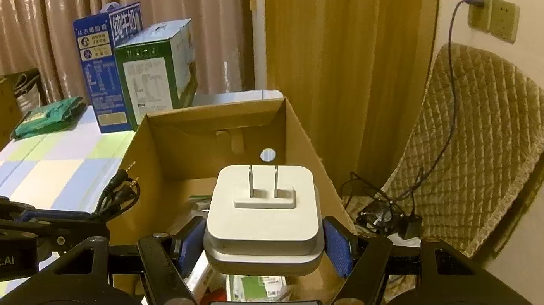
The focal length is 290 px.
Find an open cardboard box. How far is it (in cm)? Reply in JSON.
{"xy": [301, 135], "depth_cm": 34.5}
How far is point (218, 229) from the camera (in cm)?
11.6
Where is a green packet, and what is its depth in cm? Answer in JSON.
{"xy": [50, 115], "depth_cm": 61.9}
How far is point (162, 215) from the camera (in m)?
0.397
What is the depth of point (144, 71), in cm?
53.6
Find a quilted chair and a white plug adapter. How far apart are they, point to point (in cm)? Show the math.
Quilted chair: at (478, 148), depth ≈ 49.8 cm
White plug adapter: at (265, 214), depth ≈ 12.3 cm
Gap across the image ≈ 46.1 cm
Depth gap = 49.8 − 12.3 = 37.5 cm
Distance = √(gap across the image² + depth gap²) = √(46.1² + 37.5²) = 59.4 cm
